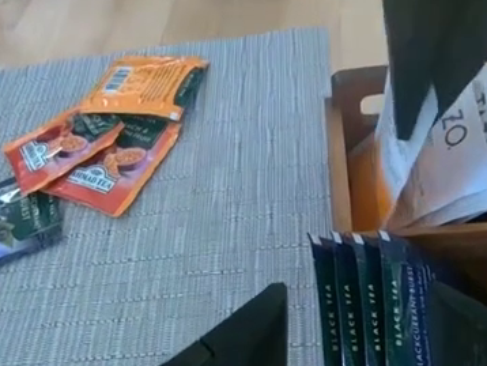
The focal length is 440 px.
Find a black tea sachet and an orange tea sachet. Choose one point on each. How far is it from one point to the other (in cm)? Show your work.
Black tea sachet: at (323, 249), depth ≈ 16.2 cm
Orange tea sachet: at (68, 140), depth ≈ 29.5 cm
Gap in the image plane ≈ 18.1 cm
Depth gap = 29.5 - 16.2 = 13.3 cm
Distance = √(gap in the image plane² + depth gap²) = √(18.1² + 13.3²) = 22.5 cm
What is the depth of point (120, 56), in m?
0.341
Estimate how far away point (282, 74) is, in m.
0.312
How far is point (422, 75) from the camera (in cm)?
12.9
